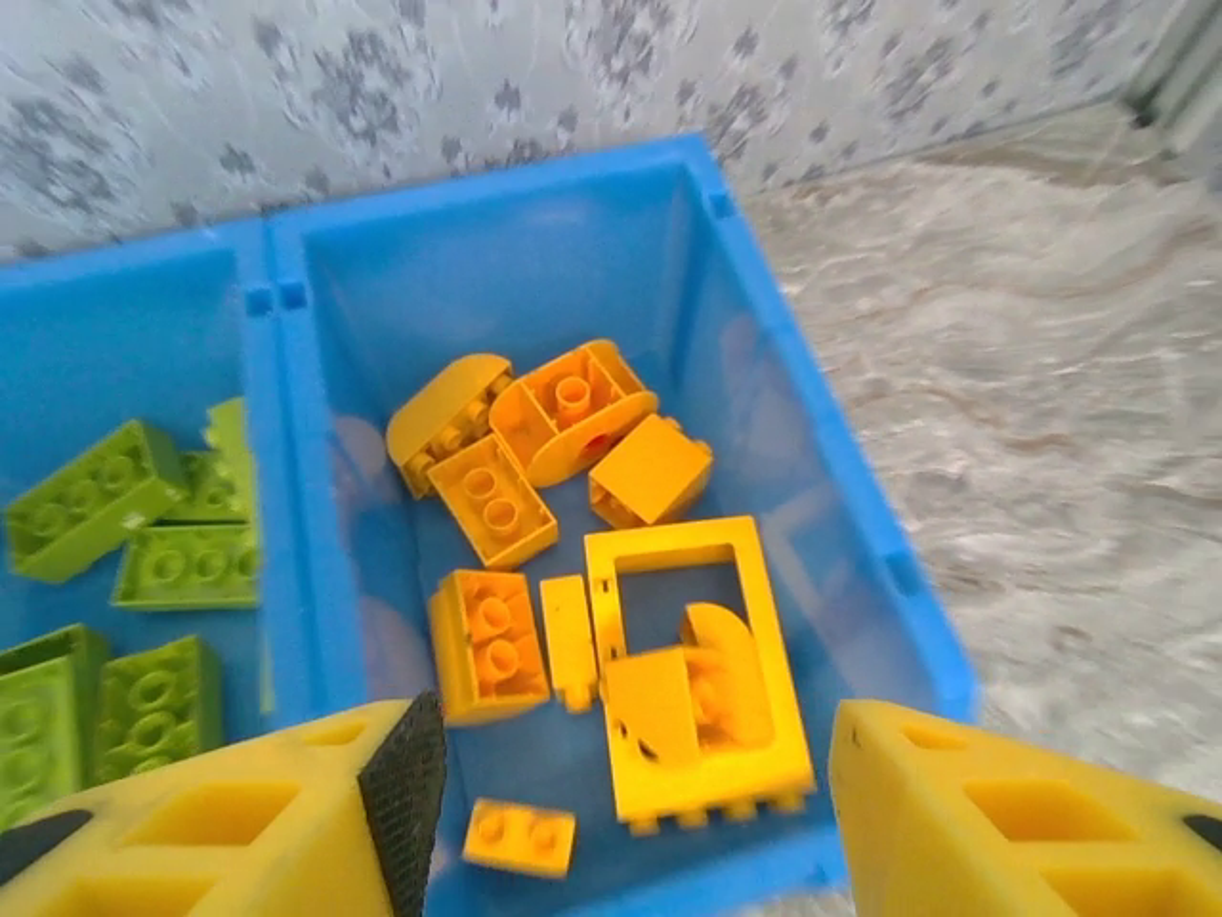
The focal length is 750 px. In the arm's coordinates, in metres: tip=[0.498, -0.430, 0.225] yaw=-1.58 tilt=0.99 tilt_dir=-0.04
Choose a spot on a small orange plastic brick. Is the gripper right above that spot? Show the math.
Small orange plastic brick: pixel (520, 839)
Going straight down, the gripper lands at: (606, 845)
Offset right in the image ≈ -0.026 m
Offset up in the image ≈ 0.000 m
Image right, in the arm's axes = (cos(yaw), sin(yaw)) = (cos(-1.58), sin(-1.58)) = (-0.009, -1.000)
Image up, in the arm's axes = (-sin(yaw), cos(yaw)) = (1.000, -0.009)
Move = offset right × image right + offset up × image up = -0.026 × (-0.009, -1.000) + 0.000 × (1.000, -0.009) = (0.000, 0.026) m
New position = tip + move = (0.498, -0.430) + (0.000, 0.026) = (0.498, -0.404) m
Length of the move = √(0.000² + 0.026²) = 0.026 m
Lined up (within 0.02 m)? 0.026 ≥ 0.02, so no
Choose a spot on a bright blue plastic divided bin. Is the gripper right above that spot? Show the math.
Bright blue plastic divided bin: pixel (625, 247)
Going straight down, the gripper lands at: (606, 845)
Offset right in the image ≈ 0.004 m
Offset up in the image ≈ 0.201 m
Image right, in the arm's axes = (cos(yaw), sin(yaw)) = (cos(-1.58), sin(-1.58)) = (-0.009, -1.000)
Image up, in the arm's axes = (-sin(yaw), cos(yaw)) = (1.000, -0.009)
Move = offset right × image right + offset up × image up = 0.004 × (-0.009, -1.000) + 0.201 × (1.000, -0.009) = (0.201, -0.006) m
New position = tip + move = (0.498, -0.430) + (0.201, -0.006) = (0.699, -0.436) m
Length of the move = √(0.201² + (-0.006)²) = 0.201 m
Lined up (within 0.02 m)? 0.201 ≥ 0.02, so no
